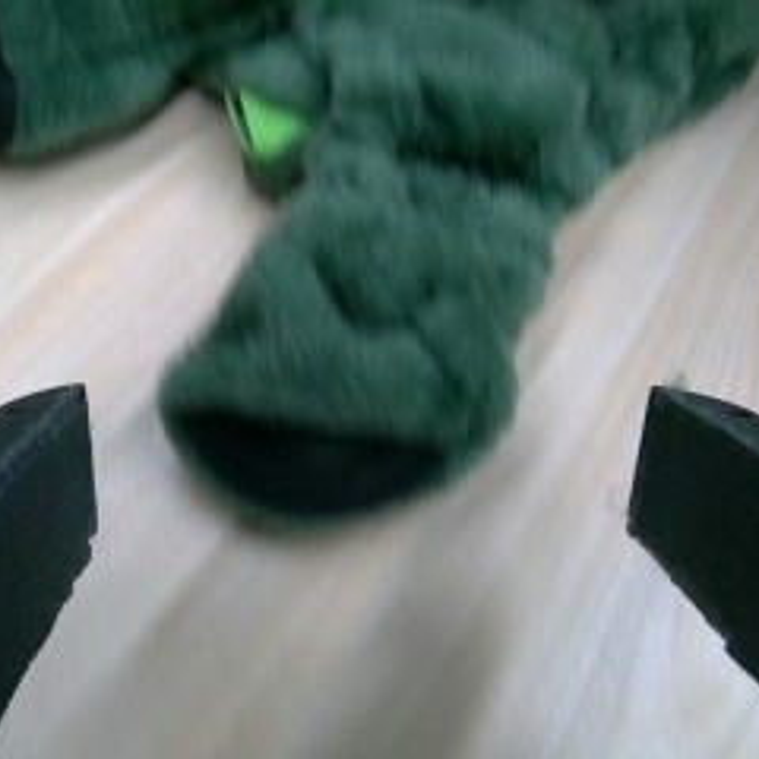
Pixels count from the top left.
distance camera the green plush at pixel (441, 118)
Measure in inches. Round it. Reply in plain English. The z-distance from the camera to the green plush at pixel (441, 118) is 6 in.
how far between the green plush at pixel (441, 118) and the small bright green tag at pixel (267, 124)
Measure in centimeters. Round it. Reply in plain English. From the green plush at pixel (441, 118) to the small bright green tag at pixel (267, 124) it is 4 cm.
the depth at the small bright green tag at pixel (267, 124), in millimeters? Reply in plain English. Along the camera's viewing axis, the small bright green tag at pixel (267, 124) is 163 mm out.
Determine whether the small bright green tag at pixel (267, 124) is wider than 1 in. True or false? False.
